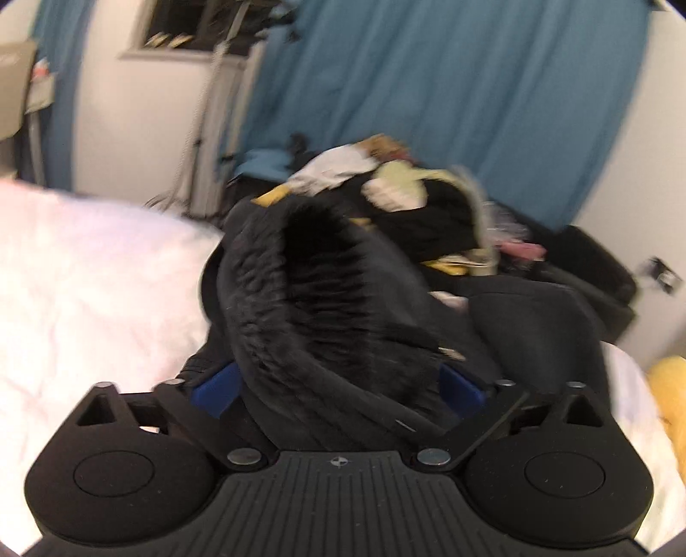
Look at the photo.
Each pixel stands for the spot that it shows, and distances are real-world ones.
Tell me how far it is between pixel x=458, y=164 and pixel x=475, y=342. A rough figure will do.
113 cm or so.
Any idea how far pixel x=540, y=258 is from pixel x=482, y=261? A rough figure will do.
They're about 54 cm apart.
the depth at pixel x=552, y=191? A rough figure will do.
Estimated at 132 cm.
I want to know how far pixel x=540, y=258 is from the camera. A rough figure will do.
It's roughly 128 cm from the lens.
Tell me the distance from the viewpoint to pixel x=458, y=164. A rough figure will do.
Looks like 126 cm.
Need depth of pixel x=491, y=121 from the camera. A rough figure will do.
It's 113 cm away.
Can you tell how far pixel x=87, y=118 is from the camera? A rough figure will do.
104 cm or so.
